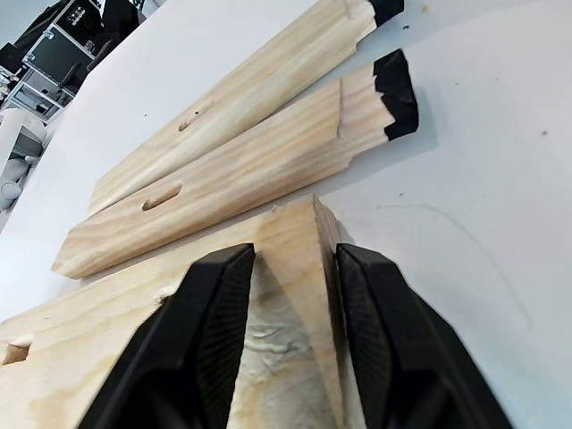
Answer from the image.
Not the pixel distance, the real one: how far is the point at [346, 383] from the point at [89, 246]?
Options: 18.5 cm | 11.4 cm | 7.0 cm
18.5 cm

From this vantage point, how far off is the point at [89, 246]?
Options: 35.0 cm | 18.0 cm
18.0 cm

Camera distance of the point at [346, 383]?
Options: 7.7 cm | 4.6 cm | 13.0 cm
7.7 cm

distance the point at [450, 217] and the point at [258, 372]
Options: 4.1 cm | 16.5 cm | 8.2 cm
8.2 cm

